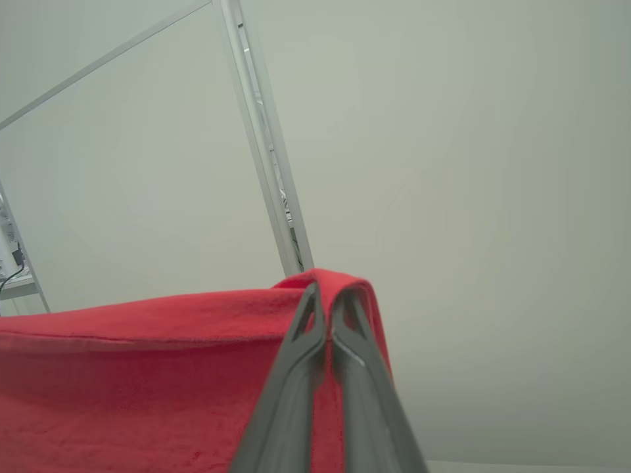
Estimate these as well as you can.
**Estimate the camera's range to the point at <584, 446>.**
60.3 centimeters.

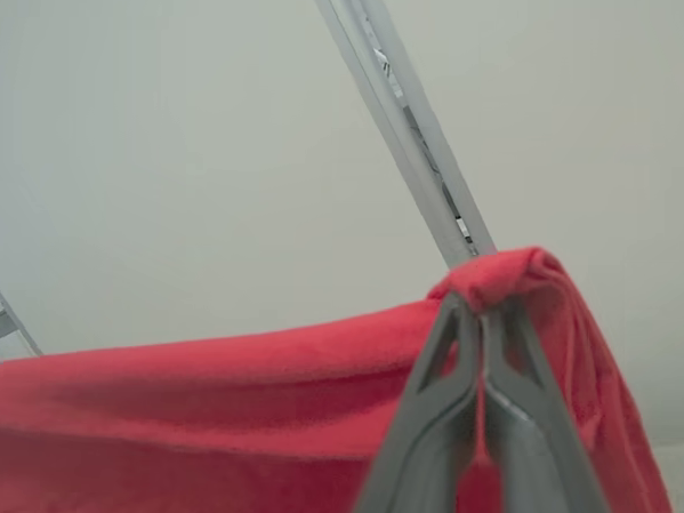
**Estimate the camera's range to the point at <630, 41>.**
54.8 centimeters.

